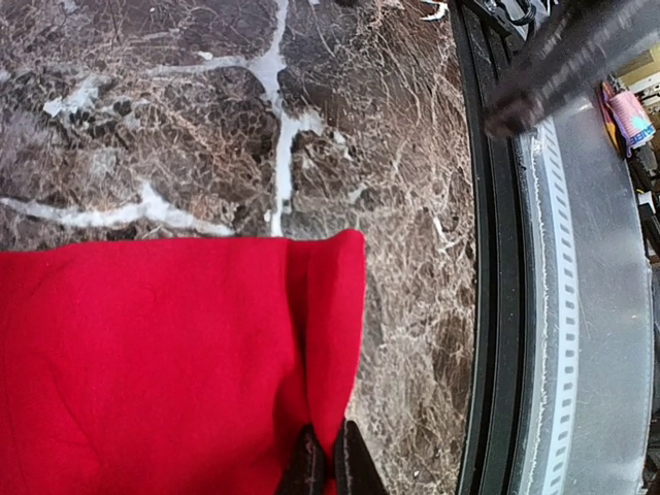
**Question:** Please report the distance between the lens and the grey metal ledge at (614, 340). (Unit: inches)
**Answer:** 9.6 in.

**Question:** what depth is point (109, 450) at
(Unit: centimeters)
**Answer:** 6.7 cm.

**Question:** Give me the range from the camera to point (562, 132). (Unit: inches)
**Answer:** 10.3 in.

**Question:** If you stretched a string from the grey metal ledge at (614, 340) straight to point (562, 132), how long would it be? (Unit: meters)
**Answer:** 0.200 m.

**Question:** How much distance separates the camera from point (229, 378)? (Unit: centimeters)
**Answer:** 8.7 cm.

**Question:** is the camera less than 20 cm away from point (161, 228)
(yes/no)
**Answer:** Yes.

